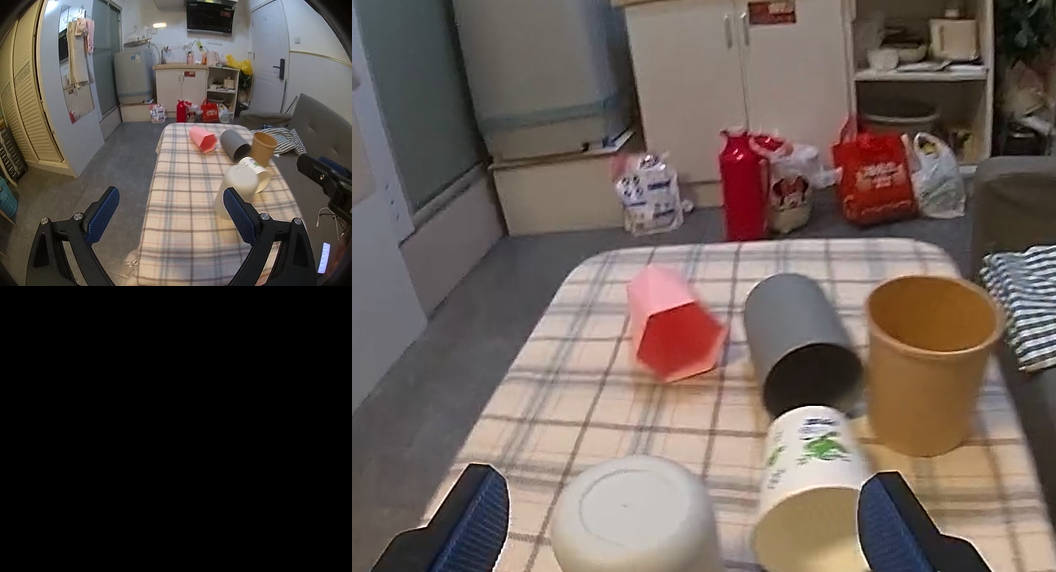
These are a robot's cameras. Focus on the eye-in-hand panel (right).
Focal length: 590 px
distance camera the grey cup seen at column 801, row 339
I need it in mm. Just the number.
360
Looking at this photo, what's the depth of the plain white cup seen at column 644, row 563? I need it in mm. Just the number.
200
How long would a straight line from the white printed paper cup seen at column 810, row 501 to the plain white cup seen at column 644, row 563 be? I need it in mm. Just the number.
93
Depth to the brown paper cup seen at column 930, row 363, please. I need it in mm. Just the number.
306
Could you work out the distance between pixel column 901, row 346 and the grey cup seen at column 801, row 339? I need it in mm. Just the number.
69
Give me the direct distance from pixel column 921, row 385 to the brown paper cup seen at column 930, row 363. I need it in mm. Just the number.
19
